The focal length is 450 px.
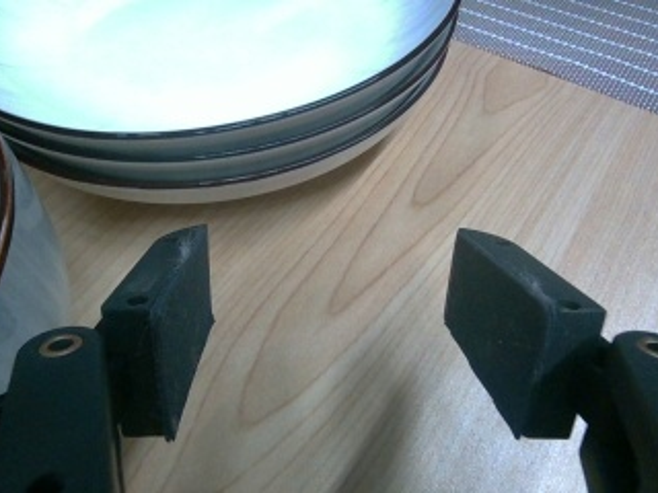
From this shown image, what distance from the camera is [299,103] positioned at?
0.16 meters

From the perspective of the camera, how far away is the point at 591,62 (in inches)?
8.02

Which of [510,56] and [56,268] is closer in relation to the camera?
[56,268]

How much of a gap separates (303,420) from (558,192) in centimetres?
11.6

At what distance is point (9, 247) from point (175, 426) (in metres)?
0.04

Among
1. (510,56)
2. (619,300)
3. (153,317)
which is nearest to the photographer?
(153,317)

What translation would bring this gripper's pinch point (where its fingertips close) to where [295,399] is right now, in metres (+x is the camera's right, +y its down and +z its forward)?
(-0.009, 0.032, 0.003)

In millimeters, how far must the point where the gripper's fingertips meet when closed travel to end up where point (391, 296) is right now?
29

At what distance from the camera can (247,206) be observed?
0.15 metres

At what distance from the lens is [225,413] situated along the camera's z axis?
0.372ft

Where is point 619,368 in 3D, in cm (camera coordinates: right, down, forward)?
(4.0, 1.7, 6.5)

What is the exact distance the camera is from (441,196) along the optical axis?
15.8cm

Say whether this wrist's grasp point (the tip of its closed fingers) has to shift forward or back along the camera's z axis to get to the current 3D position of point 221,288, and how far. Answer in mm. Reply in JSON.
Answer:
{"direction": "forward", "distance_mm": 20}

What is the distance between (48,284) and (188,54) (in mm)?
130

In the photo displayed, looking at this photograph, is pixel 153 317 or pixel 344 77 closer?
pixel 153 317

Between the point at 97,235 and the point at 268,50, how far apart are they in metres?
0.10

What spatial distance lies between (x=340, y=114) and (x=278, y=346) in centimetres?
6.5

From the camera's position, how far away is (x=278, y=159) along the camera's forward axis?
4.64 inches

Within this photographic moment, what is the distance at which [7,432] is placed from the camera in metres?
0.05

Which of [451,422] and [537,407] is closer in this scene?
[537,407]

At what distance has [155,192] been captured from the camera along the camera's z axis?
116 mm

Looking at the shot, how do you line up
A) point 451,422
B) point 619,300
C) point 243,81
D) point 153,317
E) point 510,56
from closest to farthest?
point 153,317
point 451,422
point 619,300
point 243,81
point 510,56

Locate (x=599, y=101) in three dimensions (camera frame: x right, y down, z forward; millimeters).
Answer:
(109, -59, 190)

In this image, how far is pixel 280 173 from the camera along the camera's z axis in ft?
0.39

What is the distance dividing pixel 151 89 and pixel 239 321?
99 mm

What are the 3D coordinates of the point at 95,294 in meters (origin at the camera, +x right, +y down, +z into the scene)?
(-0.071, 0.015, 0.130)

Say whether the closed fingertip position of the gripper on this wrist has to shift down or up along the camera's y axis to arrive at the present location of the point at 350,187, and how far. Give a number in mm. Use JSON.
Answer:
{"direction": "up", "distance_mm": 28}
